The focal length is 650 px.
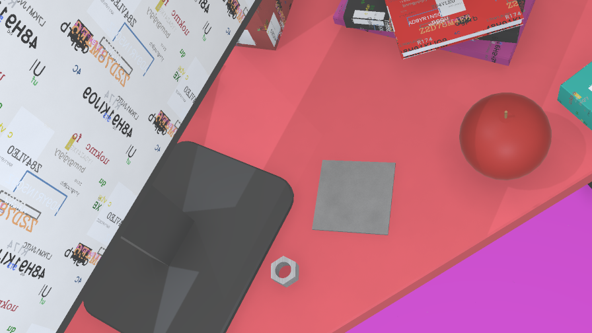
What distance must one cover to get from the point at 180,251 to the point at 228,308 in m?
0.09

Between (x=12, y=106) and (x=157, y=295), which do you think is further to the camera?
(x=157, y=295)

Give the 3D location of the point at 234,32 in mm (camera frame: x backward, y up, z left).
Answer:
(-629, 130, 60)

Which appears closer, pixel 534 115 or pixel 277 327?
pixel 534 115

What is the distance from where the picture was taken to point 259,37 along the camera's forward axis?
30.15 inches

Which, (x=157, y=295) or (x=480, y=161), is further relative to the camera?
(x=157, y=295)

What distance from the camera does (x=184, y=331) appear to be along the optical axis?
656 mm

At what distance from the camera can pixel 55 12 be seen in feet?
1.43

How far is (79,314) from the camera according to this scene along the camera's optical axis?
705mm

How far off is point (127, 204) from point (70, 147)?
3.96 inches

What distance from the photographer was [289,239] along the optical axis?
26.71 inches

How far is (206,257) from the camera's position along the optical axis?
2.242 feet

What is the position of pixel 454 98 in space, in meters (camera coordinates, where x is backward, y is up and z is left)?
(-0.696, 0.073, -0.171)

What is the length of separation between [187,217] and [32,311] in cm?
20.8

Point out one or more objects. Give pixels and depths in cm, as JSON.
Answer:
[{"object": "nut", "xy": [277, 267], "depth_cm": 66.0}, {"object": "tile", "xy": [354, 197], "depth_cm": 67.6}]

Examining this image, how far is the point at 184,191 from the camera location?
28.46 inches

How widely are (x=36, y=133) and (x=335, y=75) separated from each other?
0.38 m

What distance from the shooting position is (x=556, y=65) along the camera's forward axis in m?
0.68
